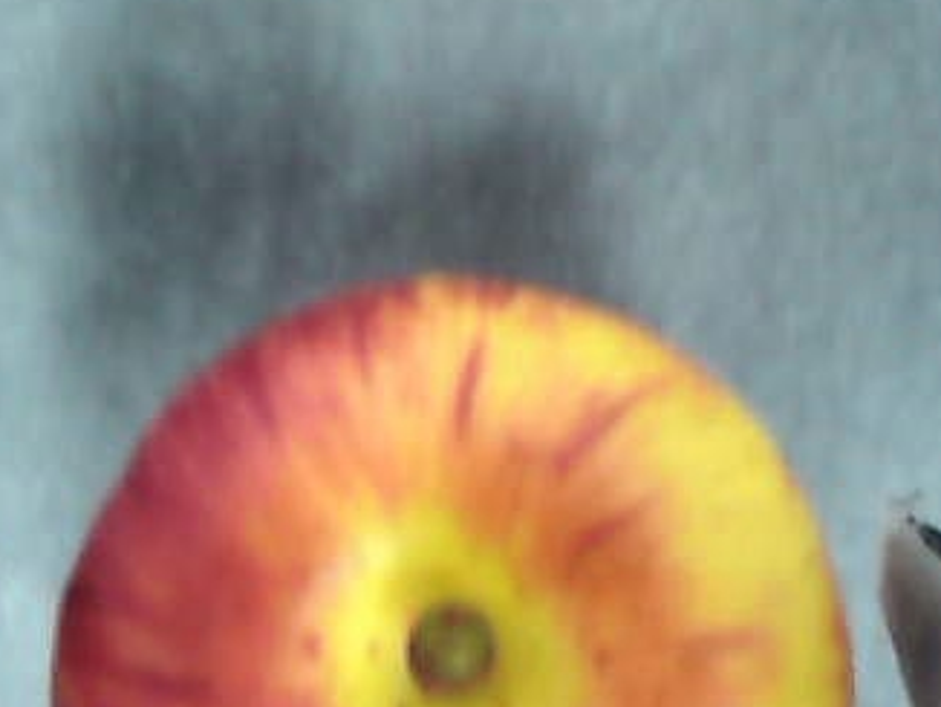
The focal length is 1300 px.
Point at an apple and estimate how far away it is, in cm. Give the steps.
Position in the image: (451, 636)
Edges: (59, 634), (844, 634)
Size in the image = 844 - 59 = 785 px
True size ≈ 6.8 cm
Depth = focal length * true size / size in the image = 1300 * 6.8 / 785 = 11.3 cm
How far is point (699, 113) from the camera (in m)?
0.169
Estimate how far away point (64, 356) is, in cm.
17.2
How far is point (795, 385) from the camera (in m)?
0.168
